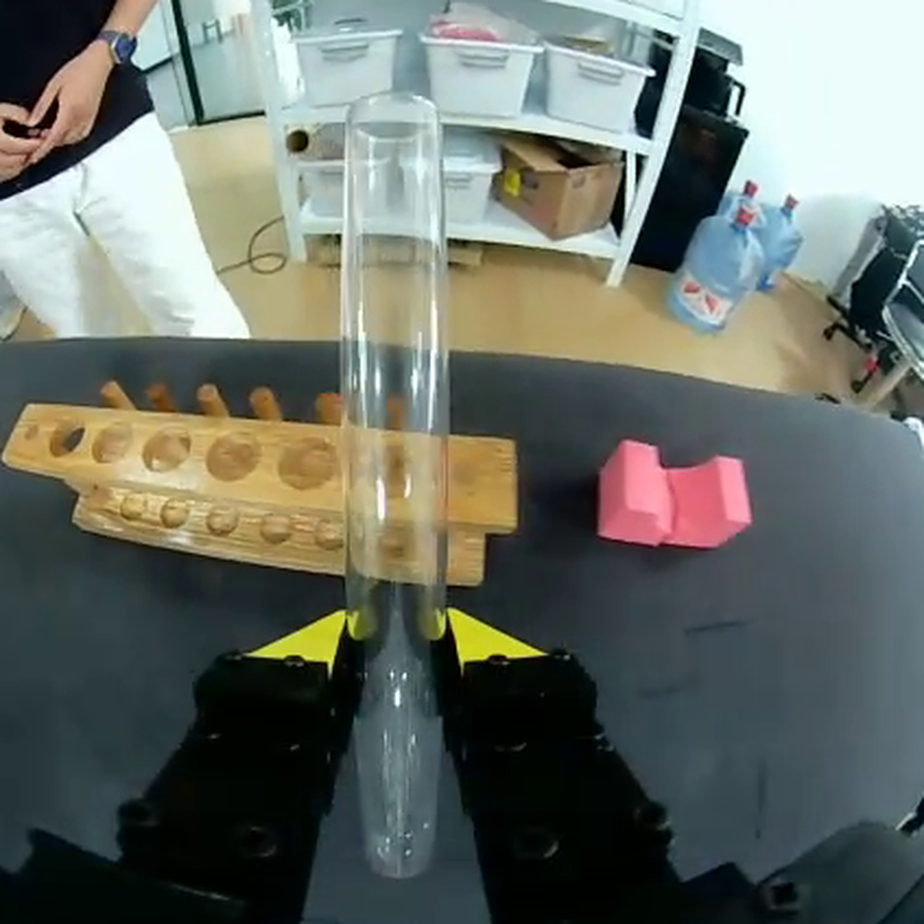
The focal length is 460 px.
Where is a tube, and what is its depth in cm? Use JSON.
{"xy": [392, 228], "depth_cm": 8.4}
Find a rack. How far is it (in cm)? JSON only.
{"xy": [597, 243], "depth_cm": 138.7}
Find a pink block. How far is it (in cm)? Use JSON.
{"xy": [636, 501], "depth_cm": 21.3}
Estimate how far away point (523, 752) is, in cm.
6.3
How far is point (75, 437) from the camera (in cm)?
17.4
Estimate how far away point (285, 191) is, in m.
1.295
